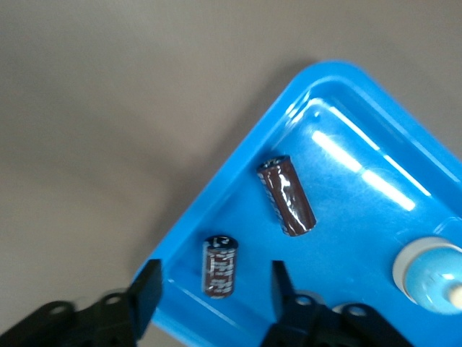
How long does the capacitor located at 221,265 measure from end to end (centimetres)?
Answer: About 5.3 cm
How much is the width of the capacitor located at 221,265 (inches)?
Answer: About 1.1 in
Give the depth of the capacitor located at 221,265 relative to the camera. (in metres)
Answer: About 0.230 m
